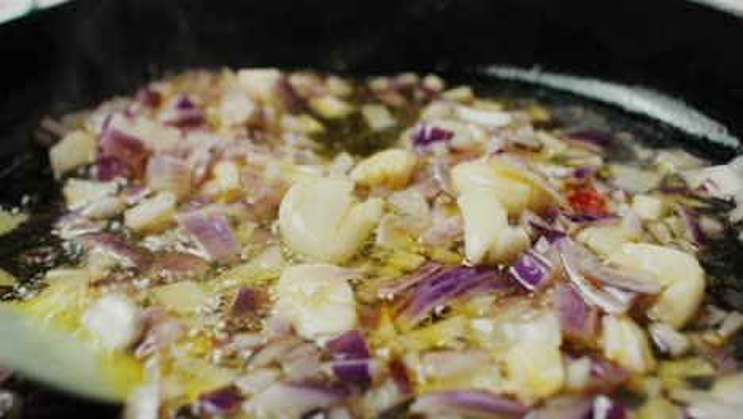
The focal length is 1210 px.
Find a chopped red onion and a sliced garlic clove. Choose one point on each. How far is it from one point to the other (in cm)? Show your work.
Chopped red onion: at (604, 272), depth ≈ 21.0 cm
Sliced garlic clove: at (326, 219), depth ≈ 22.4 cm
Offset across the image ≈ 5.0 cm
Depth offset = 22.4 − 21.0 = 1.4 cm
Straight-line distance = √(offset across the image² + depth offset²) = √(5.0² + 1.4²) = 5.2 cm
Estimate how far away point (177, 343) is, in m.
0.208
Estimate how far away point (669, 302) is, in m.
0.205
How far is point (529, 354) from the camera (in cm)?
19.6
